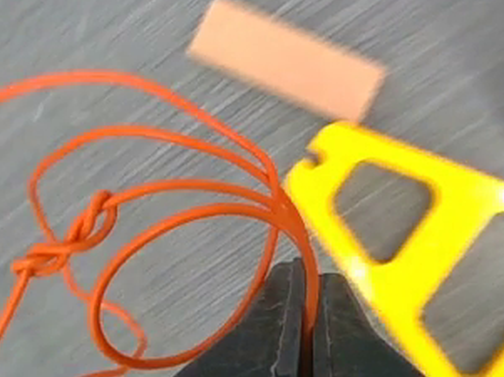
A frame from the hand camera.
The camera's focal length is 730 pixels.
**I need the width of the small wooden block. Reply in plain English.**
The physical width of the small wooden block comes out to 1.1 inches.

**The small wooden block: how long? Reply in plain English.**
Judging from the image, the small wooden block is about 3.0 inches long.

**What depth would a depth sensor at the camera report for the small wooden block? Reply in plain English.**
Relative to the camera, the small wooden block sits at a depth of 11.2 inches.

